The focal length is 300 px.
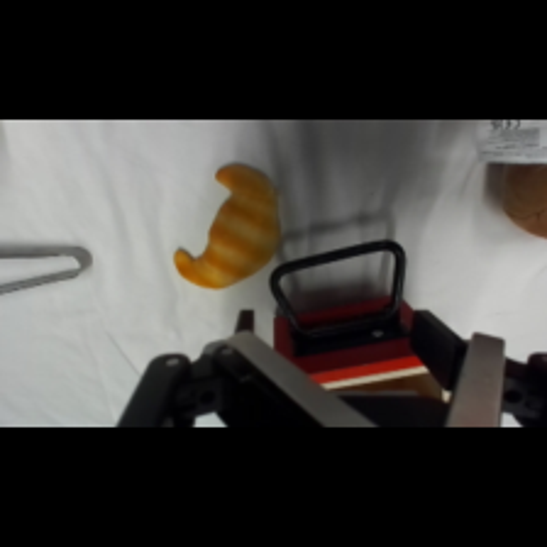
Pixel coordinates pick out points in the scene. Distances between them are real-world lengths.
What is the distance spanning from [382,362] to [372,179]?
0.461 ft

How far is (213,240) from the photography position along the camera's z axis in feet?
0.76

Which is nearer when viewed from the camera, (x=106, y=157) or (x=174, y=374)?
(x=174, y=374)

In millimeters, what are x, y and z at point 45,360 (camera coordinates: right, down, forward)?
(-233, 85, 300)

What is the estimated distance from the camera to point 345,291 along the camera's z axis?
0.893ft

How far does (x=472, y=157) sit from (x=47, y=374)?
0.44 meters

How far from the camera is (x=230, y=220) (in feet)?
0.73

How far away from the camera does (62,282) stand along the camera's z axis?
26.6cm

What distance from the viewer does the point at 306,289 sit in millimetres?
271

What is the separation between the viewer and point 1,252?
0.836 feet

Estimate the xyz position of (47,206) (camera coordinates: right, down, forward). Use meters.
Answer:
(-0.185, -0.058, 0.240)

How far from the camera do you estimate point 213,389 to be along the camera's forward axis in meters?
0.10

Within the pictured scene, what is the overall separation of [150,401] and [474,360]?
10.2 cm

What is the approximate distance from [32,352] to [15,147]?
19.5cm

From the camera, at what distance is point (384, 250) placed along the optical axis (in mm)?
236

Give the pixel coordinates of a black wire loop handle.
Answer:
(340,277)

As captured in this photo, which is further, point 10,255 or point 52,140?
point 10,255

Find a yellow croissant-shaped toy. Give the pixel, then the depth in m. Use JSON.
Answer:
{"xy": [230, 228], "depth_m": 0.224}

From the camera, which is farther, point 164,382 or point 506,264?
point 506,264
